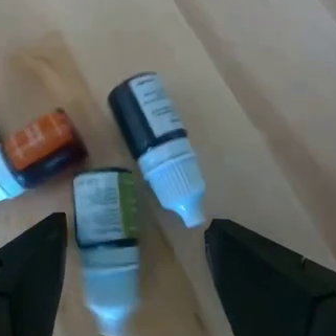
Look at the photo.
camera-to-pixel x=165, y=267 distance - 0.119 m.
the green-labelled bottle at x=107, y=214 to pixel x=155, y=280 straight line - 0.032 m.
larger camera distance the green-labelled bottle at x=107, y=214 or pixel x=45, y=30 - Pixel x=45, y=30.
